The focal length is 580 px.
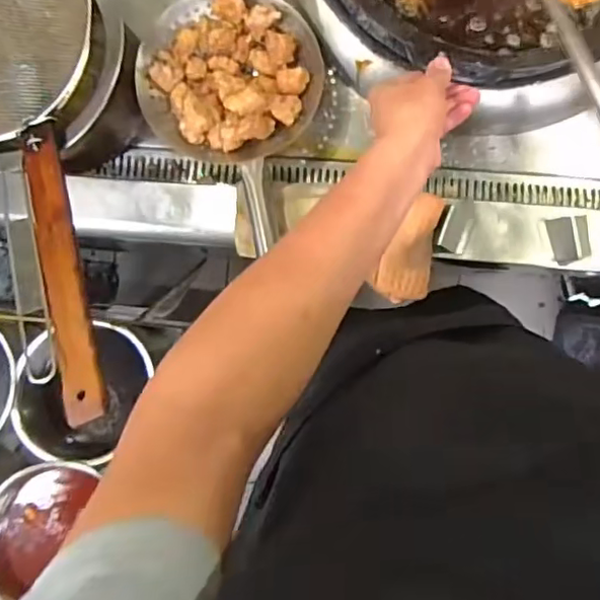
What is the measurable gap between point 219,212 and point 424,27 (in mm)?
403

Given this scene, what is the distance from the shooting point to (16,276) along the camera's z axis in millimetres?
626

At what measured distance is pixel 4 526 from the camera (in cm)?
73.2

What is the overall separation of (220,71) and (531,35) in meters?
0.39

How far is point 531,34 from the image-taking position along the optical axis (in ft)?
1.87

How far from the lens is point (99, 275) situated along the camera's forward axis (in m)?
1.54

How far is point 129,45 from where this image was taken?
0.71m

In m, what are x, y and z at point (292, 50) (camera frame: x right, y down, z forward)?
(-0.007, -0.325, 0.717)

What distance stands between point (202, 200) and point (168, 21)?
0.798 ft

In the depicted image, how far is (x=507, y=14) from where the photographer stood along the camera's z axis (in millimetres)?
576

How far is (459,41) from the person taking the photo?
0.59m

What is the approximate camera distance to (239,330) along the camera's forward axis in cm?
38.0

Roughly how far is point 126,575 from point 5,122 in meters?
0.57

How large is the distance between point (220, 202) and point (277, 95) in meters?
0.20

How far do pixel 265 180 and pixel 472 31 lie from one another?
0.30 metres

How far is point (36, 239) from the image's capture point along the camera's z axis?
2.043 ft

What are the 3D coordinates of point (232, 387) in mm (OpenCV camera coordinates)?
(-36, 47, 368)

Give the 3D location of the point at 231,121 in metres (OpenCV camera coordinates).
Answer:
(-0.081, -0.230, 0.724)
